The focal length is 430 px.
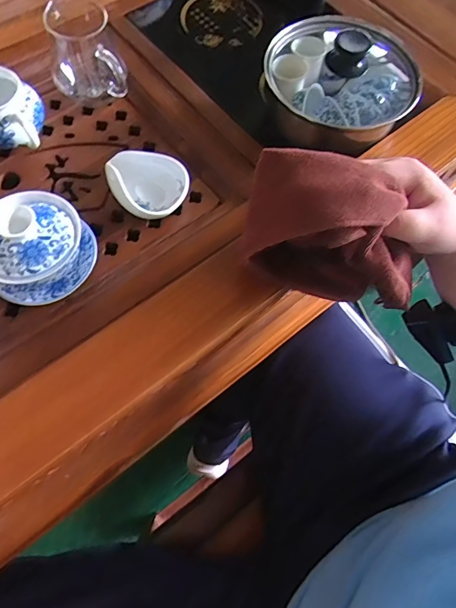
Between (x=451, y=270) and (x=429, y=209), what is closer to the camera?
(x=429, y=209)

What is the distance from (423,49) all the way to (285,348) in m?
0.41

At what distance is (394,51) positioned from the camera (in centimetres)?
48.5

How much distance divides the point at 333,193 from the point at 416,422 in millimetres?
347

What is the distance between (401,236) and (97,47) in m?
0.36

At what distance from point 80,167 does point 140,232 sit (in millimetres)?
109

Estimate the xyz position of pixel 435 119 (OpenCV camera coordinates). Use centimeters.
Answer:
(23.4, -20.8, 48.0)

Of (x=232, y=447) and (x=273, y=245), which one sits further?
(x=232, y=447)

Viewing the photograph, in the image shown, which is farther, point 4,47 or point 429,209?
point 4,47

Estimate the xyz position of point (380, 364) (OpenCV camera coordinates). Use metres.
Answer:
(0.201, 0.080, 0.565)

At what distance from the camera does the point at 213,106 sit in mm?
504

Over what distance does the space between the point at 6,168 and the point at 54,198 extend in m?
0.12

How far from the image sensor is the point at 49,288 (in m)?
0.41

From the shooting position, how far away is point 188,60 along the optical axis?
64.3 cm

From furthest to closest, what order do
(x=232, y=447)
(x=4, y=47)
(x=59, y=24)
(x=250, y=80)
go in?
(x=232, y=447), (x=250, y=80), (x=4, y=47), (x=59, y=24)

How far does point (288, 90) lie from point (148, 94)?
176mm

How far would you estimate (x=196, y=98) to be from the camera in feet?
1.68

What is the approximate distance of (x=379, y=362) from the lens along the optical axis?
0.57 meters

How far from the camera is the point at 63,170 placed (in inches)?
18.77

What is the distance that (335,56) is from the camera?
1.445ft

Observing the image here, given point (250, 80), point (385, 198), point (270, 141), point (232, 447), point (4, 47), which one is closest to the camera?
point (385, 198)

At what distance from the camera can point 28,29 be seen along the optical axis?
0.50 meters

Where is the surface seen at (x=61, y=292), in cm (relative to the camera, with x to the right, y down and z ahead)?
(-15.7, -1.0, 40.2)
